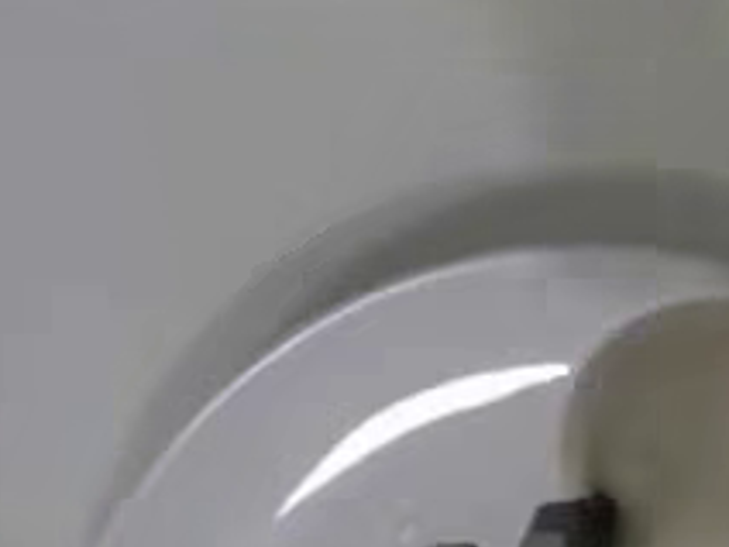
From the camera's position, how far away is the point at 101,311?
0.386m

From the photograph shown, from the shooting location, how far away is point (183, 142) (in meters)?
0.380

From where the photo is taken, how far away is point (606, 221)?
355 mm

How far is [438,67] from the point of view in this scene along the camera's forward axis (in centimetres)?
36.4

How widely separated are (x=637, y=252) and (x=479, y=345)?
0.056 m

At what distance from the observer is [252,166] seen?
376mm

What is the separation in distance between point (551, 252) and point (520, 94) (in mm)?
56

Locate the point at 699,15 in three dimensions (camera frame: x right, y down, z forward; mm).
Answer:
(106, -83, 347)

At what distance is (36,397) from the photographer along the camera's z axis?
39.0 cm

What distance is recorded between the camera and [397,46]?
1.202ft

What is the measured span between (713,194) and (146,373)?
188mm

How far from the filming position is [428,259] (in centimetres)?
36.6

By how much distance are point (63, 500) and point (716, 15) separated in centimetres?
25.7

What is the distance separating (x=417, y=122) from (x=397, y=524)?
12.7 cm

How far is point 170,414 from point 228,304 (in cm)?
3.9

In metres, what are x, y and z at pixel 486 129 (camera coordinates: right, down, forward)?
(0.039, -0.046, 0.362)

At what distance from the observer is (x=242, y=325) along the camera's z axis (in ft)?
1.239

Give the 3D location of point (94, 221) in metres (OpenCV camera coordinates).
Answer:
(-0.080, -0.016, 0.385)
